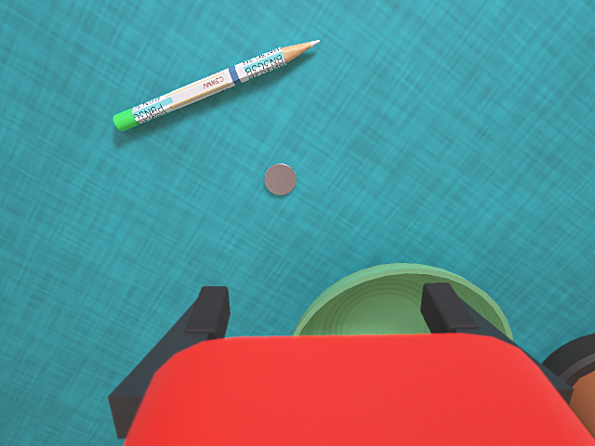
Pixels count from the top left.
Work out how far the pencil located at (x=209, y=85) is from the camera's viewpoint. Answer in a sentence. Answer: The pencil located at (x=209, y=85) appears at a camera distance of 218 mm.
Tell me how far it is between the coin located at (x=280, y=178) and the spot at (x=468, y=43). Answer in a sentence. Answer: The actual distance between the coin located at (x=280, y=178) and the spot at (x=468, y=43) is close to 125 mm.
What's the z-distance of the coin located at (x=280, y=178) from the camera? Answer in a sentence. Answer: Looking through the camera, the coin located at (x=280, y=178) is about 244 mm away.
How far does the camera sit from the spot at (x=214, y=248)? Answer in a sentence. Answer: Along the camera's viewing axis, the spot at (x=214, y=248) is 261 mm out.
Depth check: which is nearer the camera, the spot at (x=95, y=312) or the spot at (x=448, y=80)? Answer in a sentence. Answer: Comparing the spot at (x=95, y=312) and the spot at (x=448, y=80), the smaller distance from the camera belongs to the spot at (x=448, y=80).
